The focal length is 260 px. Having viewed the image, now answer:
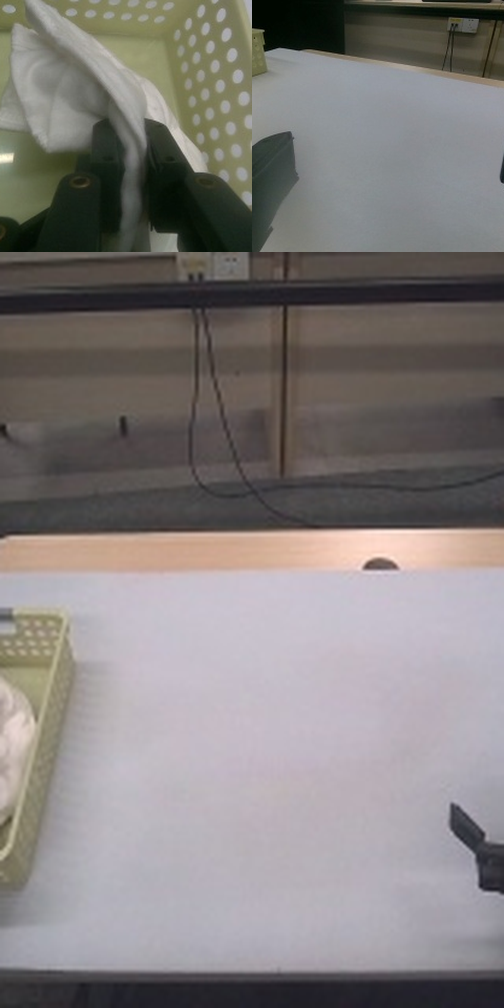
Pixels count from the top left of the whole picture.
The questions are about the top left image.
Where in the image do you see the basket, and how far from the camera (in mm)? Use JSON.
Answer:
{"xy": [234, 101], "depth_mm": 177}

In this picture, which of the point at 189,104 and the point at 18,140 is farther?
the point at 189,104

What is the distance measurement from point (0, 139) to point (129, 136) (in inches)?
4.83

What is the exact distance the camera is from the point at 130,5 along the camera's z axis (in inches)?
7.90

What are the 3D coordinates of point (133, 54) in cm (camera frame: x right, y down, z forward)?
(0.6, -6.2, 23.1)

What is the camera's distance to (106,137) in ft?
0.299

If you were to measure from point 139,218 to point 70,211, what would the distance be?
34mm

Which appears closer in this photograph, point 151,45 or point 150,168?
point 150,168

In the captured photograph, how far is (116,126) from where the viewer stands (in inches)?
3.82

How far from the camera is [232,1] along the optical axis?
0.572ft

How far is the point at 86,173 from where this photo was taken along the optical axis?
0.246 feet

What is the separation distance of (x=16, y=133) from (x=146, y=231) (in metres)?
0.131

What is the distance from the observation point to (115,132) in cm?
9.7

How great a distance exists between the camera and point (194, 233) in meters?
0.067

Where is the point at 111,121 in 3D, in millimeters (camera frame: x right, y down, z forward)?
(-6, -2, 100)

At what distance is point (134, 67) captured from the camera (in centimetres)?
22.9

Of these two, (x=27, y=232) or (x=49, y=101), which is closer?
(x=27, y=232)

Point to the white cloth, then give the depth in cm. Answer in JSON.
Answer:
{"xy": [77, 95], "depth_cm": 10.9}

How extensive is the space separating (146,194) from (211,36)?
0.475 ft
